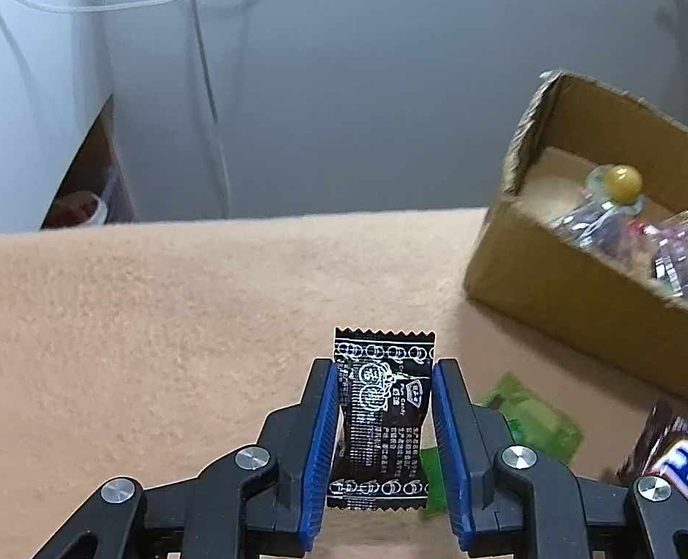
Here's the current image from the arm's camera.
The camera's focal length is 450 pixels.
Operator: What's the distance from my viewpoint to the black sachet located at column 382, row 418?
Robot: about 11.6 cm
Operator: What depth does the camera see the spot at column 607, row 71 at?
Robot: about 56.5 cm
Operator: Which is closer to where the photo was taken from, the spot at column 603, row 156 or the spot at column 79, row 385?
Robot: the spot at column 79, row 385
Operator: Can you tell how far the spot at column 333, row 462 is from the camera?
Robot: about 11.5 cm
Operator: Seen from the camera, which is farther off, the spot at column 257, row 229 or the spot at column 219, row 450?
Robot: the spot at column 257, row 229
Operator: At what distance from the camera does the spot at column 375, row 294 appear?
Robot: about 20.3 cm
